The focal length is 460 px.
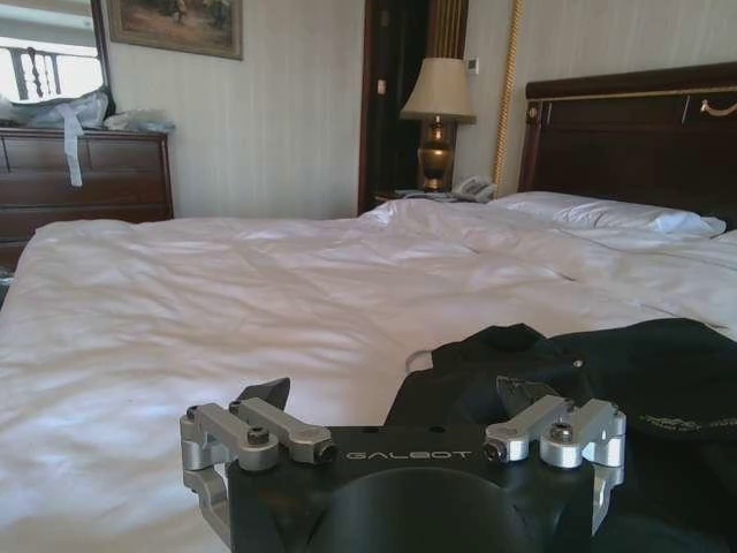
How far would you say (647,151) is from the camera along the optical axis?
1849 millimetres

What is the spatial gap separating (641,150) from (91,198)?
2.777 m

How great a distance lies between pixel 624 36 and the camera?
1912 millimetres

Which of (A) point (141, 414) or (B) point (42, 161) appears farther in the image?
(B) point (42, 161)

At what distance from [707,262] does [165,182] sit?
2.679 m

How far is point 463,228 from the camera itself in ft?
4.541

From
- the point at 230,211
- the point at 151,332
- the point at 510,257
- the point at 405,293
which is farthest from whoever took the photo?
the point at 230,211

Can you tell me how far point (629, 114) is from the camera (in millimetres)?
1890

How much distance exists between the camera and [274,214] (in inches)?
143.25

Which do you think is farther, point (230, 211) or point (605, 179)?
point (230, 211)

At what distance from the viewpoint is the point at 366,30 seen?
354.0 cm

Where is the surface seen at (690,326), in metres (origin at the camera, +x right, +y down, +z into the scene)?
(0.386, 0.054, 0.543)

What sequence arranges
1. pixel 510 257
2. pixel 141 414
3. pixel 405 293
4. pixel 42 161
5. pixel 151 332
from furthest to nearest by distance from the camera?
pixel 42 161
pixel 510 257
pixel 405 293
pixel 151 332
pixel 141 414

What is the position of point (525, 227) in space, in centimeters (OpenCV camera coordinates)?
(46.3, -16.2, 135.0)

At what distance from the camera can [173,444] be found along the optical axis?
0.417 meters

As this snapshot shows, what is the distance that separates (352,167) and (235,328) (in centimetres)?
340.0

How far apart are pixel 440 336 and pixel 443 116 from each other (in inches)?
84.18

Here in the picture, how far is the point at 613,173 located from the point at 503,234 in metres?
1.069

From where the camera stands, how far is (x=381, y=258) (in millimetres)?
1149

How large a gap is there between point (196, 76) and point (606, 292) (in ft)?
10.098

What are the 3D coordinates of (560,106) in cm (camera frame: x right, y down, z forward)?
(90.7, -83.6, 215.3)

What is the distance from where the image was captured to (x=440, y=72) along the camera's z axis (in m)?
2.465
